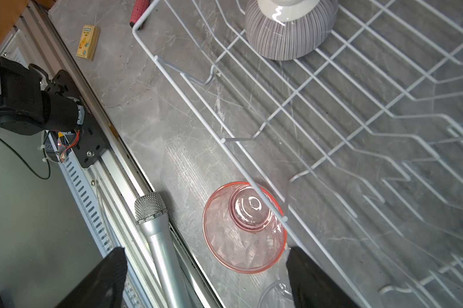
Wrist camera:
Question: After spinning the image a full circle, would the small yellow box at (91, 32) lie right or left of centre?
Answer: left

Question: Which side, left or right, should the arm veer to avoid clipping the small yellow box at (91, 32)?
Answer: right

